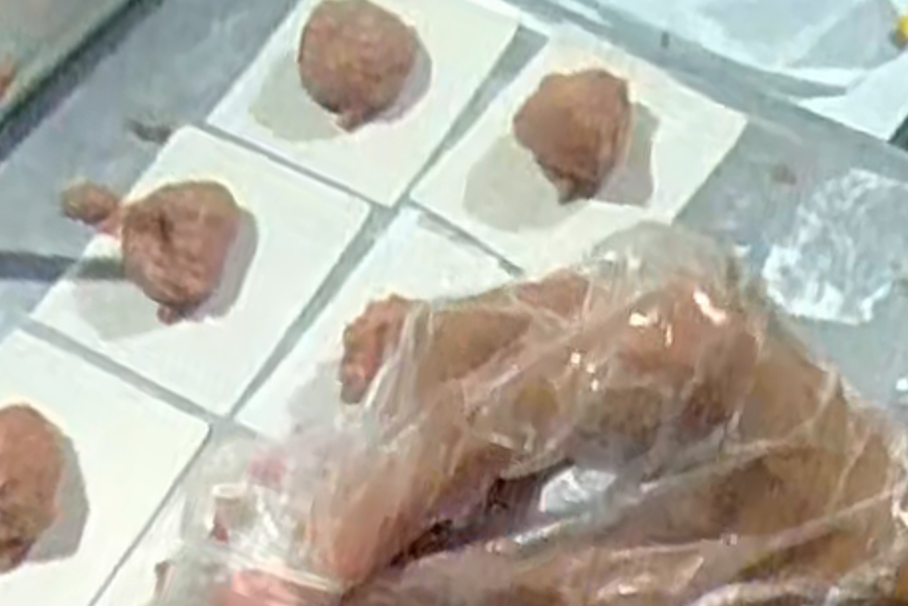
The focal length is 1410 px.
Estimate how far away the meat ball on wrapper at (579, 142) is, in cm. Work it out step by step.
Edges: (572, 70), (572, 201)
Real size ≈ 4.1 cm
Size in pixels = 201 − 70 = 131 px
Depth = focal length × real size / size in pixels = 1410 × 4.1 / 131 = 44.1 cm
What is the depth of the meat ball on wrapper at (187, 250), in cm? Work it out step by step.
Edges: (176, 181), (176, 320)
Real size ≈ 4.2 cm
Size in pixels = 320 − 181 = 139 px
Depth = focal length × real size / size in pixels = 1410 × 4.2 / 139 = 42.6 cm
